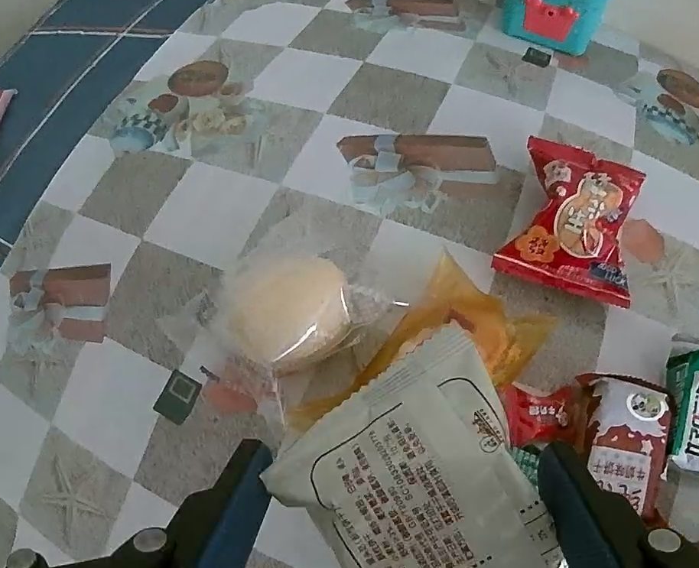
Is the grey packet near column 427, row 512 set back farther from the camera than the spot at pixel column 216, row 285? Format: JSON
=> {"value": false}
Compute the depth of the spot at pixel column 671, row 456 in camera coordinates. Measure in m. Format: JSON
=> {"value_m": 0.168}
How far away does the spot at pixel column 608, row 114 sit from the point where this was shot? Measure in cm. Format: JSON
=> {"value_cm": 28.3}
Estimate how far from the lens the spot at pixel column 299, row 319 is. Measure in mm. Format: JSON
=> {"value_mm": 191}
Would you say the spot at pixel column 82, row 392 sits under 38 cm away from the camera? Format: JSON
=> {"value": true}
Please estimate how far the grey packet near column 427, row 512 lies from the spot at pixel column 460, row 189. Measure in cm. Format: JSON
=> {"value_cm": 20.3}
